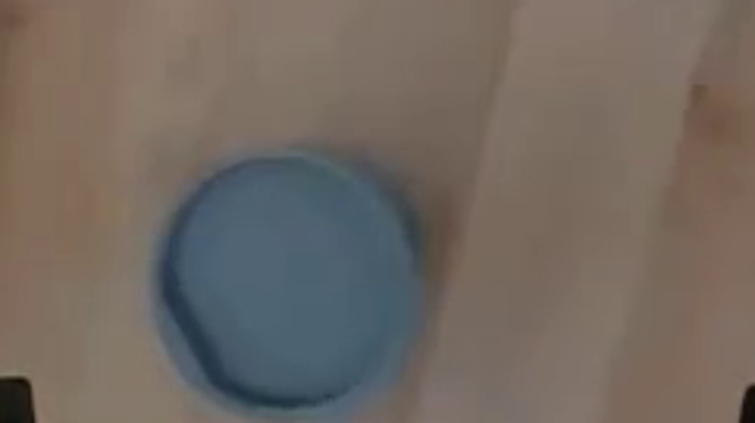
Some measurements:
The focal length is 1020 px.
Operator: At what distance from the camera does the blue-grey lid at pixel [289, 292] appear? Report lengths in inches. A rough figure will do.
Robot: 10 in.
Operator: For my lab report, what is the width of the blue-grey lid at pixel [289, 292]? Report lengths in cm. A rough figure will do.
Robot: I'd say 7 cm.
